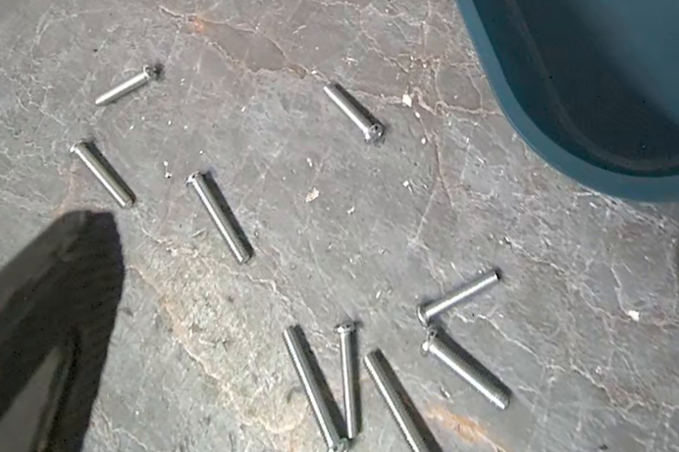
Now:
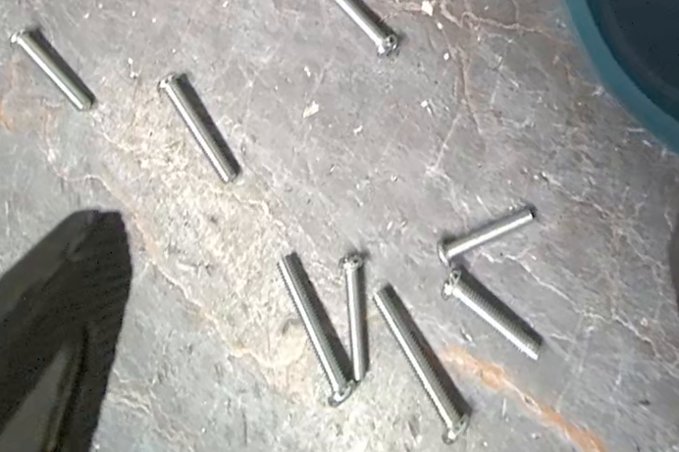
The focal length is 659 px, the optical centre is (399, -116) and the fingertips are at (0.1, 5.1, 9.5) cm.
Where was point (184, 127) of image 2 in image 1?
[207, 218]
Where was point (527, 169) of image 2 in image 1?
[493, 235]
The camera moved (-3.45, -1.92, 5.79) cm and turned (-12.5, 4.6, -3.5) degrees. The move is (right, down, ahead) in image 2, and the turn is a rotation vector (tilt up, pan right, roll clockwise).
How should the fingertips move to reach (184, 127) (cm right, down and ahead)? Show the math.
Same point in image 1: (207, 218)
Lens distortion: small, but non-square pixels can throw off triangulation
Depth ≈ 25.0 cm
Right of the camera ≈ -8.2 cm
Down from the camera ≈ 8.6 cm
Offset = (right, down, depth) - fingertips = (-8.2, 8.6, 25.0) - (0.1, 5.1, 9.5) = (-8.3, 3.5, 15.5) cm
Is that point where the fingertips would close? no
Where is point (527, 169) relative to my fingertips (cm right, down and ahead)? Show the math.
Same point in image 1: (493, 235)
Lens distortion: small
Without the rotation = (493, 235) rotated by (12.5, -4.6, 3.5) degrees = (418, 69)
Parallax in x = 418 - 527 = -109 px
Pixels from centre = 418 - 399 = 19 px
Depth = (focal length · move right - pixels from centre · move ahead) / parallax = (659 · (-3.45) - 19 · 5.79) / (-109) = (-2273.55 - 110.01) / (-109) = -2383.56 / (-109) = 21.9 cm
Right of the camera ≈ 4.2 cm
Down from the camera ≈ 8.8 cm
Offset = (right, down, depth) - fingertips = (4.2, 8.8, 21.9) - (0.1, 5.1, 9.5) = (4.1, 3.7, 12.4) cm
Is that point where the fingertips would close? no
